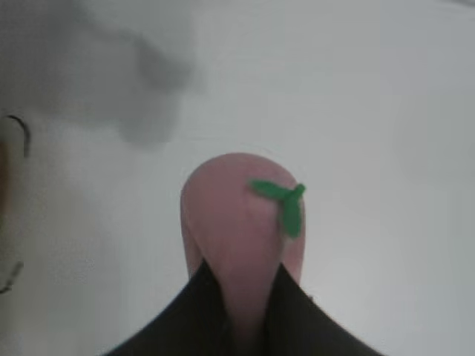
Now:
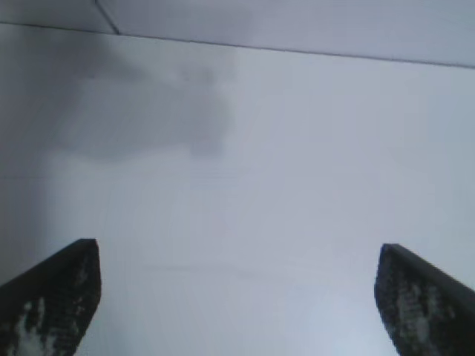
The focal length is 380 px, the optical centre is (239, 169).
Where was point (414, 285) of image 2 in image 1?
on the gripper
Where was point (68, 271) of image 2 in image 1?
on the gripper
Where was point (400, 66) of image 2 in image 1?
out of view
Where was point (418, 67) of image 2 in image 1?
out of view
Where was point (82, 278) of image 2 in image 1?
on the gripper
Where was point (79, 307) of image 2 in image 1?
on the gripper
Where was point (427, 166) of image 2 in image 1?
out of view
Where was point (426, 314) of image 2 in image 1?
on the gripper
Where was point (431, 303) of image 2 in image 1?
on the gripper
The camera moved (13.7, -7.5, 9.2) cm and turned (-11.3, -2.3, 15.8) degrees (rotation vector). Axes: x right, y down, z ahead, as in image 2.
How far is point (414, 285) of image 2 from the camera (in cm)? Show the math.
In image 1: it moves with the camera, so can't triangulate
Estimated depth ~ 10.0 cm
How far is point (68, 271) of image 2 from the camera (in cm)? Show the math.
In image 1: it moves with the camera, so can't triangulate
Estimated depth ~ 9.9 cm
